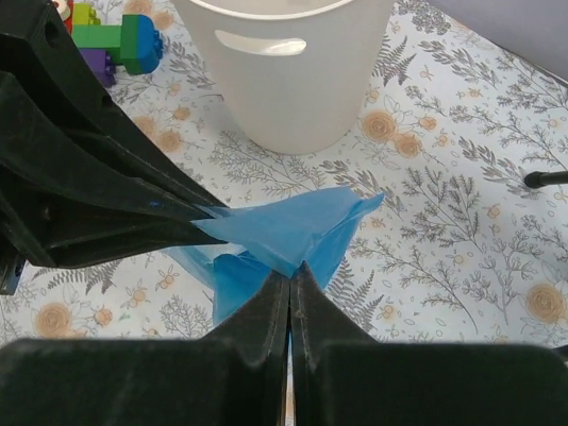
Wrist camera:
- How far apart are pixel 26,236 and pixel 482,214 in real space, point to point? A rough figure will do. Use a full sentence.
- Between pixel 26,236 and pixel 482,214, the distance is 0.43 metres.
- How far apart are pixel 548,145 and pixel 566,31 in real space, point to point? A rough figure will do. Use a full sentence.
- Between pixel 548,145 and pixel 566,31, the distance is 0.13 metres.
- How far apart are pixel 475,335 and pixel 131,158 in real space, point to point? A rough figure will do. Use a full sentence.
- Between pixel 475,335 and pixel 131,158, the distance is 0.39 metres.
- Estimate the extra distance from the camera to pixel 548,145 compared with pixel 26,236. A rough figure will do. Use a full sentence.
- The extra depth of pixel 548,145 over pixel 26,236 is 0.31 metres.
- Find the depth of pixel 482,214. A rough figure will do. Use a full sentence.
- The image puts pixel 482,214 at a depth of 0.45 metres.
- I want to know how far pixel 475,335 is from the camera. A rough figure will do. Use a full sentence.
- The depth of pixel 475,335 is 0.42 metres.
